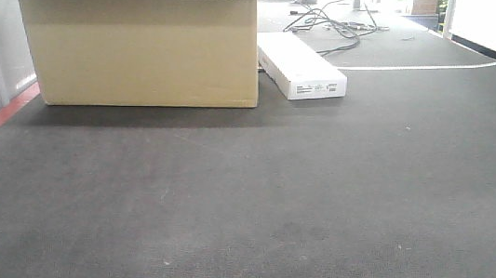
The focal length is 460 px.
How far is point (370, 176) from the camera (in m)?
0.73
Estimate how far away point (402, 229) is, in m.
0.59
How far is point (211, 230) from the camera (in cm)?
58.6
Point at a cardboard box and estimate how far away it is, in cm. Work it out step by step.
Location: (118, 50)
Edge pixels: (31, 51), (256, 51)
Apparent size = 256 - 31 = 225 px
Real size ~ 44.6 cm
Depth = focal length * real size / apparent size = 460 * 44.6 / 225 = 91.2 cm
